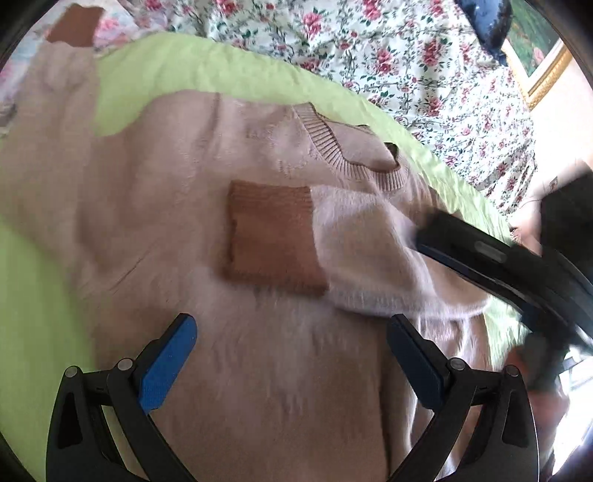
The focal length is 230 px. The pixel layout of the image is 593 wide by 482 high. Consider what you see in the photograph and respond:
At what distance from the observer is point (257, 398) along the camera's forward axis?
10.6 cm

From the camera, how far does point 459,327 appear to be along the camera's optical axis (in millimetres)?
218

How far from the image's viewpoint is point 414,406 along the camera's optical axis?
0.411ft

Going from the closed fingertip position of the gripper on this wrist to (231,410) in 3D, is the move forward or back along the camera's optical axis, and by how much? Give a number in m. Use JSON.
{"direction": "back", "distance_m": 0.034}

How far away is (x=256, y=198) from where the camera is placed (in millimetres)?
159

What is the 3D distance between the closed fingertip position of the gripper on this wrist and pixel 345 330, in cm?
4.9

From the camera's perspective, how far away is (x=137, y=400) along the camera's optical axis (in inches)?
1.80

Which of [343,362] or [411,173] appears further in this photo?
[411,173]

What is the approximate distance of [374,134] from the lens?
25.6cm

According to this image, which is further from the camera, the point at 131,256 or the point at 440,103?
the point at 440,103

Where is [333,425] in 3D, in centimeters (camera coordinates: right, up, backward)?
(2.7, -11.3, -11.3)

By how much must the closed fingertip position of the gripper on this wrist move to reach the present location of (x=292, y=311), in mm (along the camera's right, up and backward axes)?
(1, -5, -11)

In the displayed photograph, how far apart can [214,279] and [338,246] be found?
9.8 cm

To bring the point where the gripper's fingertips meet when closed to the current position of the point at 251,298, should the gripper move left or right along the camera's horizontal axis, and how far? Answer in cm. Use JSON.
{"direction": "left", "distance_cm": 2.3}

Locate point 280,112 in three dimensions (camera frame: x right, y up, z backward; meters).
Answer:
(-0.012, 0.142, -0.208)

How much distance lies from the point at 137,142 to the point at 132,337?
0.131 meters

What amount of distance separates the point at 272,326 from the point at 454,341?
0.728ft

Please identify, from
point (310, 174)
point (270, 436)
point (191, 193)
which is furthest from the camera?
point (310, 174)

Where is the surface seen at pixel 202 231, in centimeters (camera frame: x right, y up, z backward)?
(-5.5, 1.0, -13.3)

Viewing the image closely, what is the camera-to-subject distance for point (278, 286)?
143 millimetres

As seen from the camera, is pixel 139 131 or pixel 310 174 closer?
pixel 139 131

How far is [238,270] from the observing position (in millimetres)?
131

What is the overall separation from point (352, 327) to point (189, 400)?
0.383 feet

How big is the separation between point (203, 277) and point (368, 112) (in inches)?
14.45

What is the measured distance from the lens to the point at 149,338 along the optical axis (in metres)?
0.093

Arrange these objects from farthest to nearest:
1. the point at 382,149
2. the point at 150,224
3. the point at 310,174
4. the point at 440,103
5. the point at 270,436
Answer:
the point at 440,103, the point at 382,149, the point at 310,174, the point at 150,224, the point at 270,436

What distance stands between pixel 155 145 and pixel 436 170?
1.654ft
